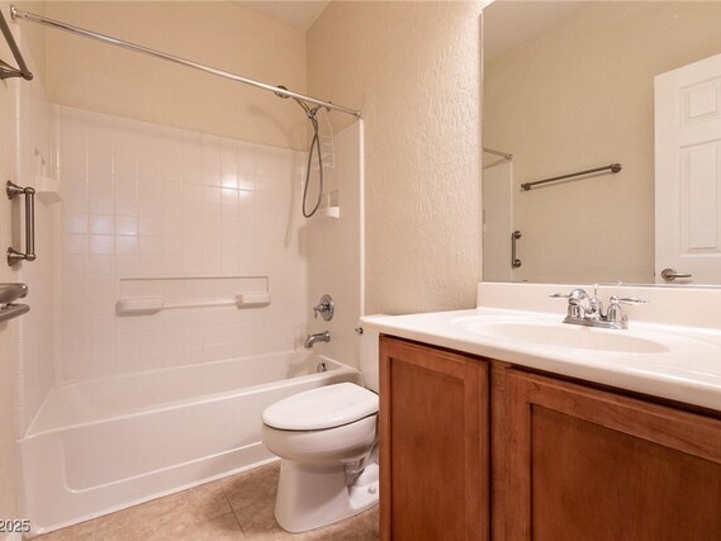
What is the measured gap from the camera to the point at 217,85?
2.13 metres

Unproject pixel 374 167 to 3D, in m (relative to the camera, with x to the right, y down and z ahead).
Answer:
(0.07, -0.53, 1.77)

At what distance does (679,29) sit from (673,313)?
2.29 ft

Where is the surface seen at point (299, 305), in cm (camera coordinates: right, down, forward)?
(-43, 25, 242)

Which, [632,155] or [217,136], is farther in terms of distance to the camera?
[217,136]

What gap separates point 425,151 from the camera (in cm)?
146

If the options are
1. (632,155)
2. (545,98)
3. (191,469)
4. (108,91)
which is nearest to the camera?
(632,155)

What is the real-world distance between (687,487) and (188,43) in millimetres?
2724

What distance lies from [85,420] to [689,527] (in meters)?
1.76

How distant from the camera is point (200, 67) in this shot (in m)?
1.56

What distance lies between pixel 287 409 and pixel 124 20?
7.31 feet

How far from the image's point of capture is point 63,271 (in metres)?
1.73

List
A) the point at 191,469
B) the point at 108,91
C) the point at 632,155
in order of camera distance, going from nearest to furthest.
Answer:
the point at 632,155 < the point at 191,469 < the point at 108,91

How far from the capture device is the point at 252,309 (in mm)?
2241

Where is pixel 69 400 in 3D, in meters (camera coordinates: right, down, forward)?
(-1.38, 0.62, 1.64)

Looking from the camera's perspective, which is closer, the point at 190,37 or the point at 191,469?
the point at 191,469

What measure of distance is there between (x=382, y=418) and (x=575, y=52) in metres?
1.24

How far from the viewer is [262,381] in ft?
7.35

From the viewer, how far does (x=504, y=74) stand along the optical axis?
1212mm

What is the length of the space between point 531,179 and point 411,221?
1.74 feet

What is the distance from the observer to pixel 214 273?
6.95 feet

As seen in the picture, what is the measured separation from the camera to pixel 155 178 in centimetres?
195

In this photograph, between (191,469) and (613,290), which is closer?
(613,290)
